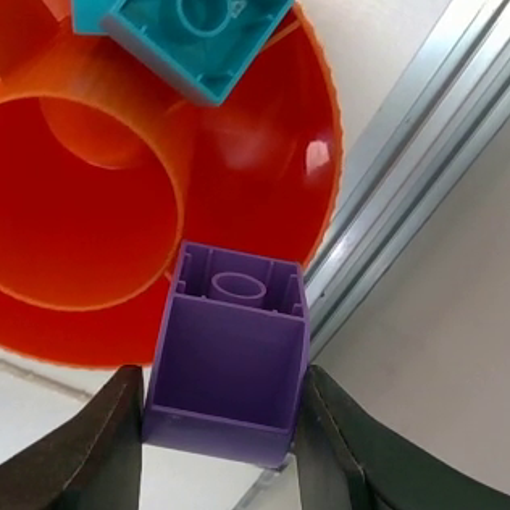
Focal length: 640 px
[request] I need the actual distance from the purple brick near (228,362) to the metal rail near (480,102), not the on-screen one.
a. 10.7 centimetres
b. 41.1 centimetres
c. 21.0 centimetres
d. 80.7 centimetres
[reply] c
[request] How far should the jaws open to grab the purple brick near (228,362)?
a. 6.4 centimetres
b. 12.6 centimetres
c. 3.3 centimetres
[reply] c
[request] Seen from the camera, which is farther off, the metal rail near (480,102) or the purple brick near (228,362)?
a. the purple brick
b. the metal rail
[reply] b
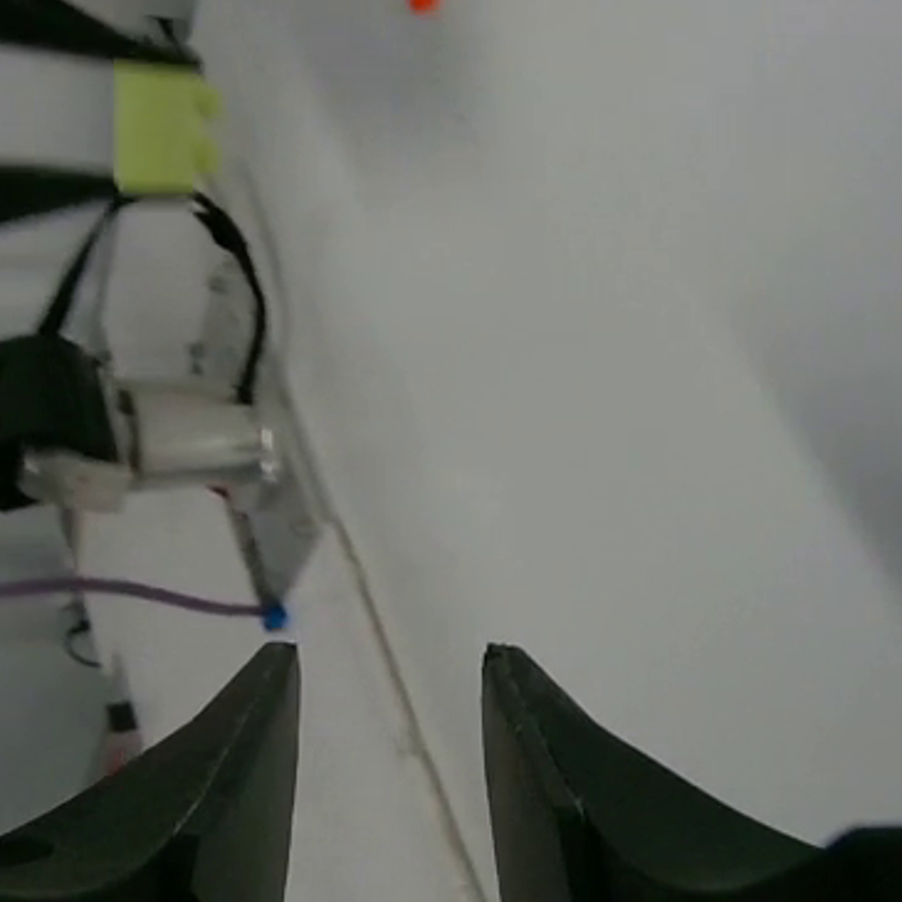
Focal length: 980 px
[request] How far should the jaws open to grab the held lime green lego near (164,129)?
a. 4.2 centimetres
b. 2.8 centimetres
[reply] b
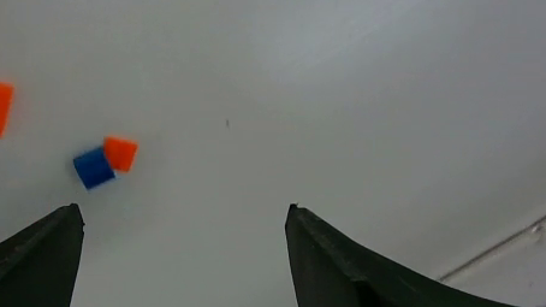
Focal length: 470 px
[request] How far should the jaws open to grab the orange brick near (120,153)?
[reply] 1.5 centimetres.
